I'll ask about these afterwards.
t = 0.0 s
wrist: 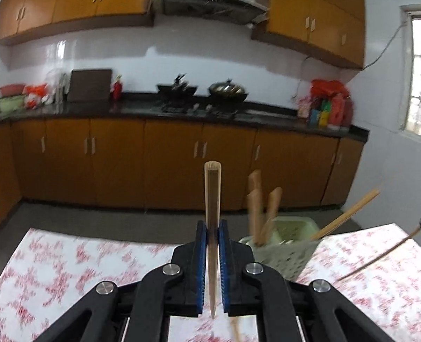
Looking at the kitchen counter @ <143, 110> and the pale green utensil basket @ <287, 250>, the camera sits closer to the pale green utensil basket.
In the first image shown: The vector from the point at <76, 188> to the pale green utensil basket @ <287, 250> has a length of 1.59 metres.
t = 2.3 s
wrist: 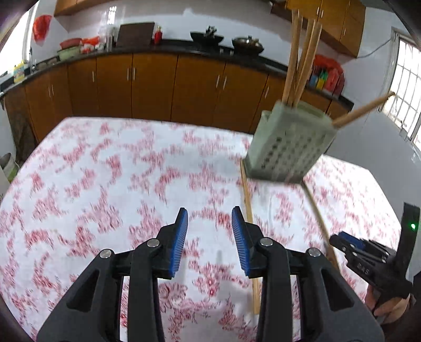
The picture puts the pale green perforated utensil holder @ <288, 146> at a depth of 0.23 metres.
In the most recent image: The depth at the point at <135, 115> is 1.37 metres.
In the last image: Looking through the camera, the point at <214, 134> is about 0.36 metres away.
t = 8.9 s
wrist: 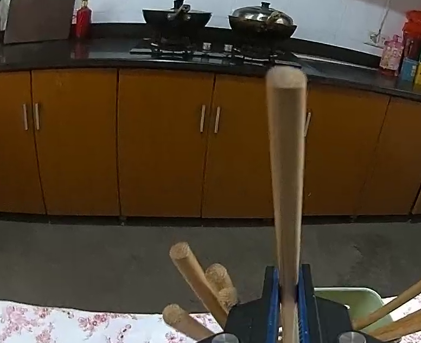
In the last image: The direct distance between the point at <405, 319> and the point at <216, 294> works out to 0.17 metres.
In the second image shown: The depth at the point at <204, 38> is 1.05 metres.
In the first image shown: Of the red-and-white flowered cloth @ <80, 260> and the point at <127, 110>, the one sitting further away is the point at <127, 110>.
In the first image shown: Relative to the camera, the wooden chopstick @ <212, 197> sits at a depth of 0.10 metres.
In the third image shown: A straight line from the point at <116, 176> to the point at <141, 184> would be 0.12 metres long.
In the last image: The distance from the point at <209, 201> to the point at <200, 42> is 0.73 metres.
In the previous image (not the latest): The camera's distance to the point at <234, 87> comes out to 1.24 metres.
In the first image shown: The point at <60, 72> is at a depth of 1.48 metres.
